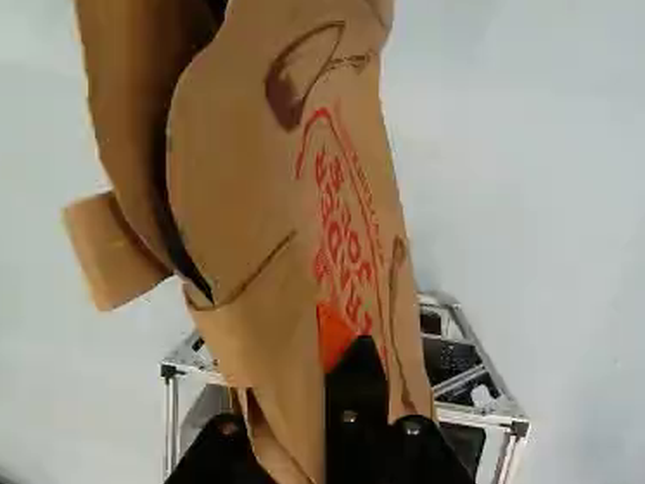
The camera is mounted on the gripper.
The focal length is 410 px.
- larger camera distance the spot at pixel <73, 312> or the spot at pixel <593, 218>: The spot at pixel <73, 312>.
- range to the spot at pixel <507, 248>: 110.5 cm.
- camera range to the spot at pixel <635, 63>: 97.4 cm.
- the spot at pixel <429, 90> z distance from camera: 103.2 cm.
- the spot at pixel <466, 133> distance to camera: 104.7 cm.
- the spot at pixel <593, 218> ↔ the spot at pixel <507, 248> distance: 22.0 cm.
